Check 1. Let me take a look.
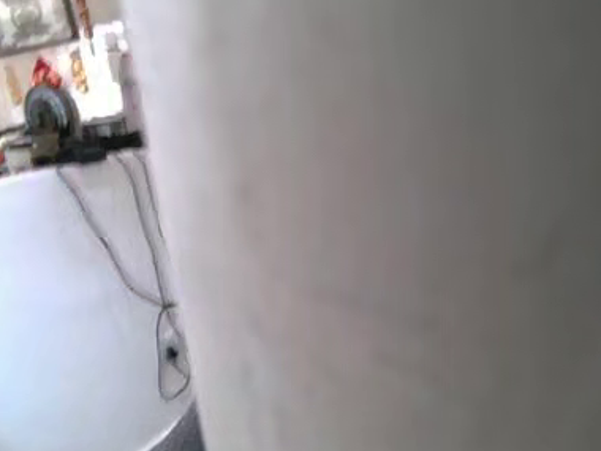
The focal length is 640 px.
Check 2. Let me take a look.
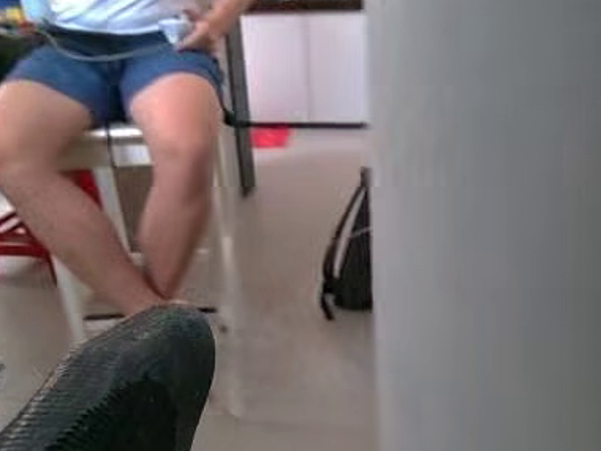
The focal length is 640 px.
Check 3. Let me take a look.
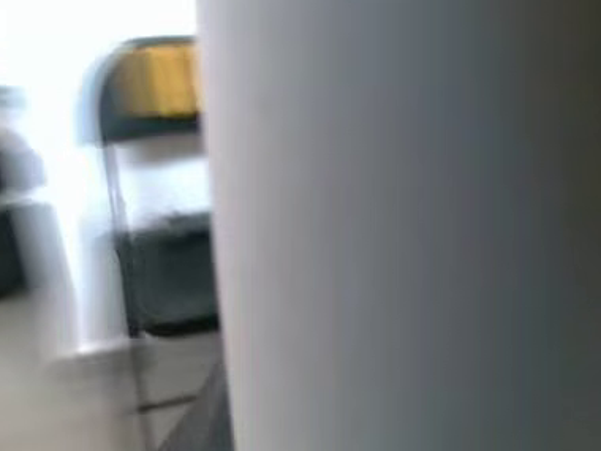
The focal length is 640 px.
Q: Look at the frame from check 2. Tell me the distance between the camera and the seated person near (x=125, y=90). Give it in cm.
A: 129.3
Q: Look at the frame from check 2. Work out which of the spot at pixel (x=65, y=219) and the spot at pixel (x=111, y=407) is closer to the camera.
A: spot at pixel (x=111, y=407)
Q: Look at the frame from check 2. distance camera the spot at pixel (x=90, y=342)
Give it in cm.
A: 8.6
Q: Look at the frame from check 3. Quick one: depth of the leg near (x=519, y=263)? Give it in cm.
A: 4.8
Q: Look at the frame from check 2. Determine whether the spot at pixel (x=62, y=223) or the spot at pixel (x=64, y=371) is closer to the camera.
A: spot at pixel (x=64, y=371)
